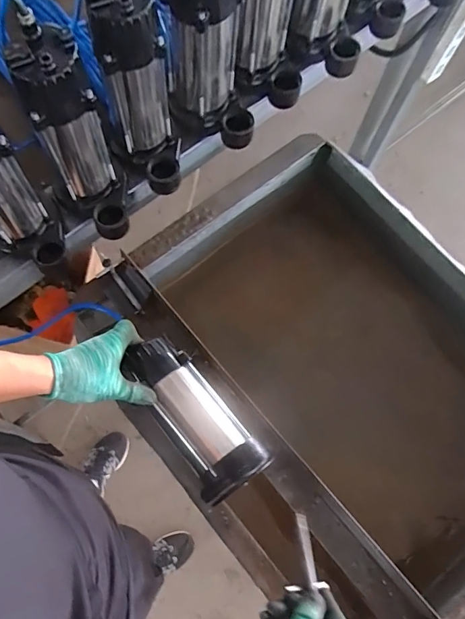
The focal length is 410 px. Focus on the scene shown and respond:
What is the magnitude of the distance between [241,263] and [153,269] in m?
0.20

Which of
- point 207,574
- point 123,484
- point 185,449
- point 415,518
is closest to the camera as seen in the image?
point 185,449

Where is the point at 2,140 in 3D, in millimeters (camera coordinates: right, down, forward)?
(-296, -198, 553)

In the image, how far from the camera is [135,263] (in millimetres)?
707

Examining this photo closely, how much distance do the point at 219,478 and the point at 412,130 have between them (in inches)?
69.57

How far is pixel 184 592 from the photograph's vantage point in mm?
1115

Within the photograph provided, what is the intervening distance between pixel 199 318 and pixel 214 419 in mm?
301

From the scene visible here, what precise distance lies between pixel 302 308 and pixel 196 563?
911 mm

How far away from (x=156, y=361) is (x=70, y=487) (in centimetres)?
20.5

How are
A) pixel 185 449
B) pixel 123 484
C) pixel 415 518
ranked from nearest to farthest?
1. pixel 185 449
2. pixel 415 518
3. pixel 123 484

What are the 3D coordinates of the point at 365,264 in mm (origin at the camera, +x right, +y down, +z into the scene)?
(233, -58, 812)

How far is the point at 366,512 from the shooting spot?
0.75m

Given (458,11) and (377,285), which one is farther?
(458,11)

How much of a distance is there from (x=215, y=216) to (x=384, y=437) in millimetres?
532

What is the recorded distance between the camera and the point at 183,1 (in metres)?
0.66

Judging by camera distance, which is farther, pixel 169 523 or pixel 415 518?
pixel 169 523

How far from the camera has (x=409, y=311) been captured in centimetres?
82.5

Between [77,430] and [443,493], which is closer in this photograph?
[443,493]

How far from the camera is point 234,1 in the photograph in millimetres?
692

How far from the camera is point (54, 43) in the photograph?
1.884ft

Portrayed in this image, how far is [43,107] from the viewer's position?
22.43 inches

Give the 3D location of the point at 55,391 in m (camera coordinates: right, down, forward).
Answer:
(-0.212, 0.103, 0.451)

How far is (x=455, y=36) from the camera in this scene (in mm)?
1256
